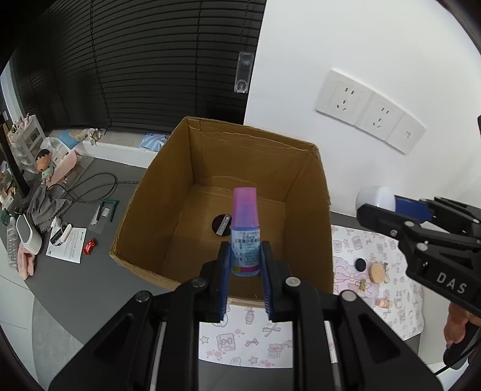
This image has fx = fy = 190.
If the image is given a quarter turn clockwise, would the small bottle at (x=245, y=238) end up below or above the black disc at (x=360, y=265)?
above

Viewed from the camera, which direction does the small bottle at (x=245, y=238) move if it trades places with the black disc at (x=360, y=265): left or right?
right

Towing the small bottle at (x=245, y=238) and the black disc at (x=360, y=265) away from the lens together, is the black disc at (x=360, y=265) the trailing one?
no

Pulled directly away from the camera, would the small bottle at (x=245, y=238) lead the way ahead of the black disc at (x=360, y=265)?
no

